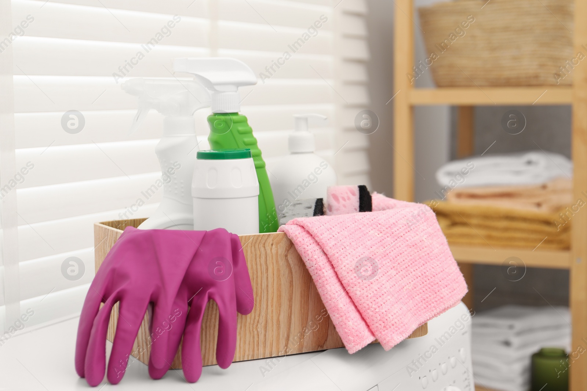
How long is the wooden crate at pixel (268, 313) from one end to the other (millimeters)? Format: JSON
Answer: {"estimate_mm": 357}
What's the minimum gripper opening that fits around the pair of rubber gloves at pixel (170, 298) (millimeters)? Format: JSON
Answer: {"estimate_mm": 197}
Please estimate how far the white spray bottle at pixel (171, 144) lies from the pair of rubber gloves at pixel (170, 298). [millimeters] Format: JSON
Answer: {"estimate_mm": 196}
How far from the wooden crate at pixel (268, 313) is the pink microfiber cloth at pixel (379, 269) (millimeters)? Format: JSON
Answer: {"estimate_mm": 128}
